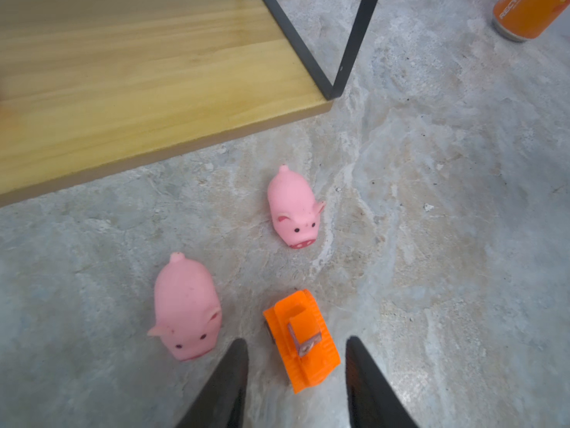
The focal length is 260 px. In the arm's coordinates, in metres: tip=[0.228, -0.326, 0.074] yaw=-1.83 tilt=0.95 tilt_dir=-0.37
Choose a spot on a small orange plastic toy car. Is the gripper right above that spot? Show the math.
Small orange plastic toy car: at (296, 324)
Spot straight below the gripper: (281, 350)
Gap right in the image ~ 0.005 m
Gap up in the image ~ 0.011 m
Image right, in the arm's axes = (cos(yaw), sin(yaw)) = (cos(-1.83), sin(-1.83)) = (-0.256, -0.967)
Image up, in the arm's axes = (-sin(yaw), cos(yaw)) = (0.967, -0.256)
Move = gap right * image right + gap up * image up = 0.005 * (-0.256, -0.967) + 0.011 * (0.967, -0.256) = (0.009, -0.008) m
Goal = tip + move = (0.228, -0.326) + (0.009, -0.008) = (0.237, -0.334) m
Length of the move = sqrt(0.009**2 + (-0.008)**2) = 0.012 m
Lined up (within 0.02 m)? 0.012 < 0.02, so yes
